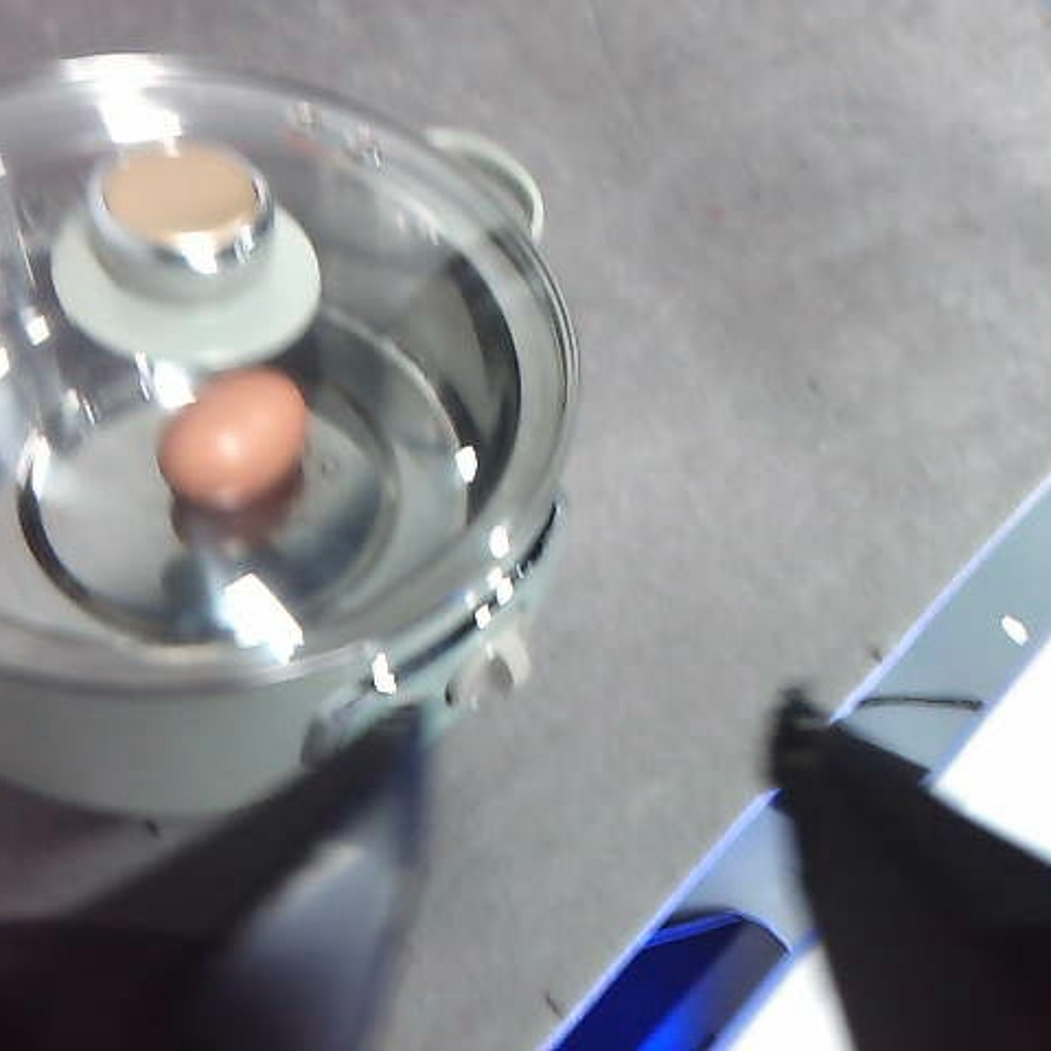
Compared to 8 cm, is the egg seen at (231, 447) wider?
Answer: No
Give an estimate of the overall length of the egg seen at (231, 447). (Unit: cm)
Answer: 6.0 cm
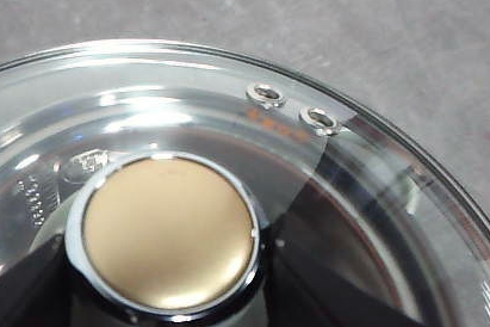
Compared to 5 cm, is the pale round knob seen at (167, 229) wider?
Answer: No
